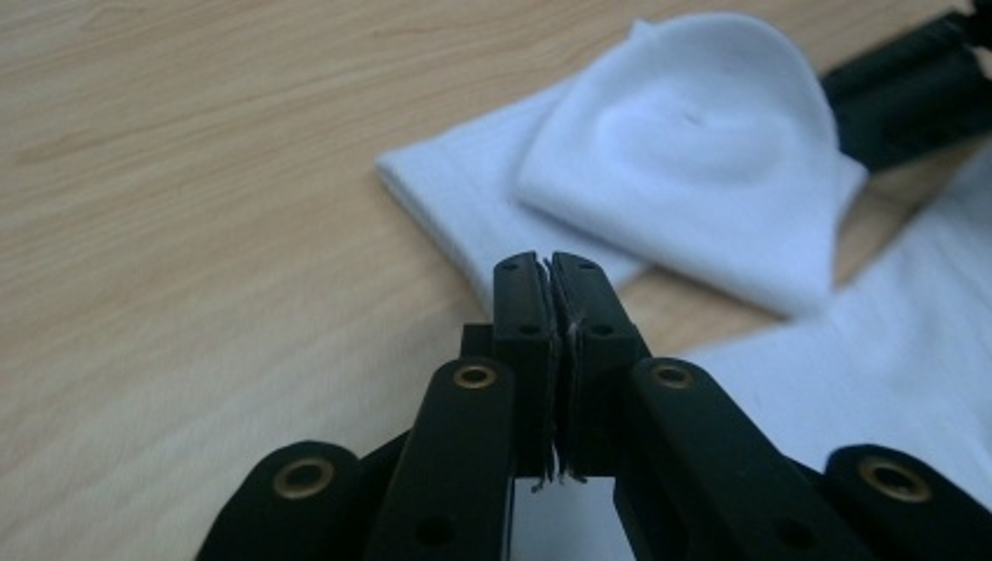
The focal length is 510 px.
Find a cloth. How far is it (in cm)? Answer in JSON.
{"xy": [731, 218], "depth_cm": 13.5}
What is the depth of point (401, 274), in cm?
13.8
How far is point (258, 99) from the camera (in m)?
0.17
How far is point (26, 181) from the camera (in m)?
0.15
